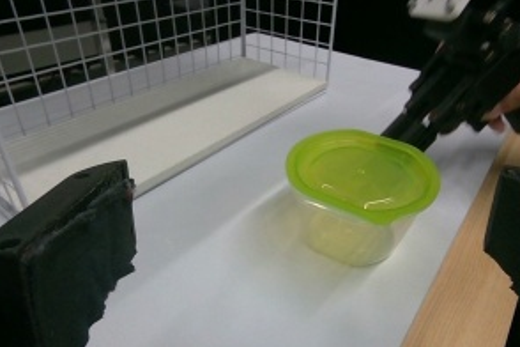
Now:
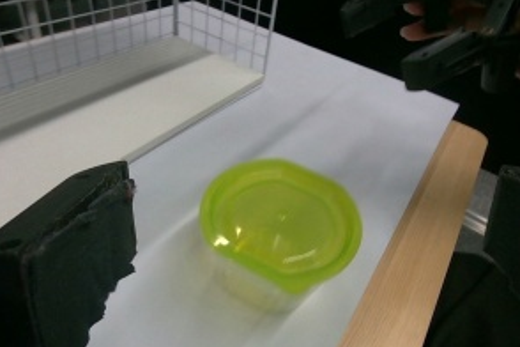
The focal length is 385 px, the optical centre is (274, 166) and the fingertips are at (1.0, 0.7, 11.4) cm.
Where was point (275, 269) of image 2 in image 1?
[361, 207]
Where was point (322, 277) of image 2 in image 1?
[407, 211]
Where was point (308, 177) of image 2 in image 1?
[379, 141]
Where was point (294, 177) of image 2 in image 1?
[366, 143]
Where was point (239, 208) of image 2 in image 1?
[321, 168]
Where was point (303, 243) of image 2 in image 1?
[384, 190]
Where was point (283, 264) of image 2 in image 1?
[368, 205]
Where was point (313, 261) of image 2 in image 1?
[395, 203]
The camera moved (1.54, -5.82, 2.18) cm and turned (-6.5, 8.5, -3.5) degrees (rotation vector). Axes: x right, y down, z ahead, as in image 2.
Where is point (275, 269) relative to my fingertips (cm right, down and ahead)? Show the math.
Match in image 1: (361, 207)
Lens distortion: small
Corrected for the turn = (361, 207) rotated by (6.5, -8.5, 3.5) degrees = (301, 166)
Disparity in y = 166 - 269 = -103 px
Pixels from centre = 166 - 166 = 0 px
Depth = (focal length · move down - pixels from centre · move ahead) / disparity = (385 · (-5.82) - 0 · 2.18) / (-103) = (-2240.7 - 0) / (-103) = -2240.7 / (-103) = 21.8 cm
Right of the camera = (x - centre x) · depth / focal length = (275 - 274) · 21.8 / 385 = 0.1 cm
Down from the camera = (y - centre y) · depth / focal length = (269 - 166) · 21.8 / 385 = 5.8 cm
Offset = (right, down, depth) - fingertips = (0.1, 5.8, 21.8) - (1.0, 0.7, 11.4) = (-0.9, 5.1, 10.4) cm
Between the fingers? no
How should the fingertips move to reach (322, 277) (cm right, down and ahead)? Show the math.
Match in image 1: (407, 211)
Lens distortion: small
Corrected for the turn = (407, 211) rotated by (6.5, -8.5, 3.5) degrees = (343, 172)
Disparity in y = 172 - 277 = -105 px
Pixels from centre = 172 - 166 = 6 px
Depth = (focal length · move down - pixels from centre · move ahead) / disparity = (385 · (-5.82) - 6 · 2.18) / (-105) = (-2240.7 - 13.08) / (-105) = -2253.78 / (-105) = 21.5 cm
Right of the camera = (x - centre x) · depth / focal length = (322 - 274) · 21.5 / 385 = 2.7 cm
Down from the camera = (y - centre y) · depth / focal length = (277 - 166) · 21.5 / 385 = 6.2 cm
Offset = (right, down, depth) - fingertips = (2.7, 6.2, 21.5) - (1.0, 0.7, 11.4) = (1.7, 5.5, 10.1) cm
Between the fingers? no
